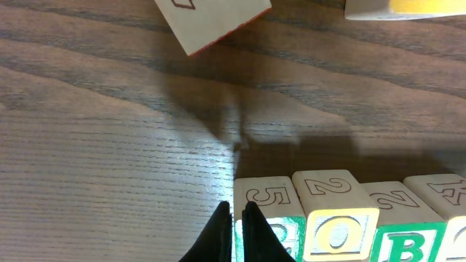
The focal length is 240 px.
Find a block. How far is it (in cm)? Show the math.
Position in the image: (338, 204)
Edge pixels: (306, 216), (378, 213)
Span in pixels = √((378 − 306)² + (216 − 213)²) = 72 px
Actual span ≈ 2.9 cm
Distance from the camera = focal length × actual span ÷ span in pixels = 240 × 2.9 ÷ 72 = 9.7 cm
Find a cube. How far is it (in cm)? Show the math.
Position in the image: (411, 226)
Edge pixels: (377, 223), (442, 219)
Span in pixels = √((442 − 377)² + (223 − 219)²) = 65 px
Actual span ≈ 2.8 cm
Distance from the camera = focal length × actual span ÷ span in pixels = 240 × 2.8 ÷ 65 = 10.3 cm
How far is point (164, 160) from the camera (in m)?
0.120
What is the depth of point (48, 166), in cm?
12.1
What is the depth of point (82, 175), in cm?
12.3
